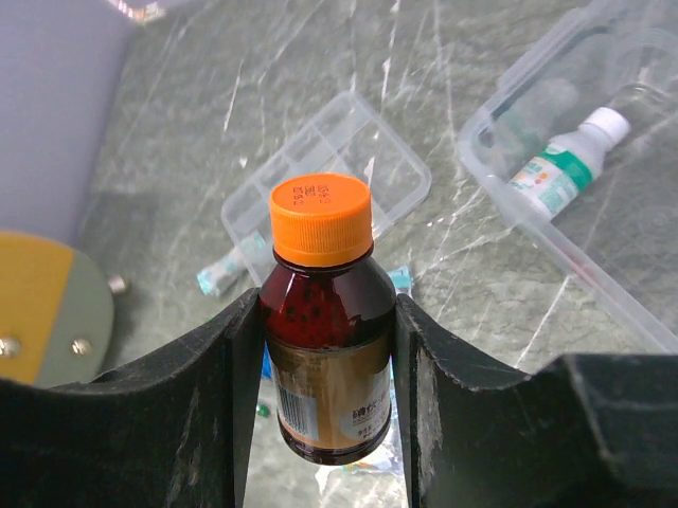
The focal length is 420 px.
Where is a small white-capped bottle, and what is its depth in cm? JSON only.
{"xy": [570, 161], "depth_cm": 30.2}
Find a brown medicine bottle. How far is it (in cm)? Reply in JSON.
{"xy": [325, 296], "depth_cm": 11.8}
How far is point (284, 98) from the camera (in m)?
0.513
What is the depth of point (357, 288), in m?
0.120
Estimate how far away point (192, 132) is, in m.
0.581
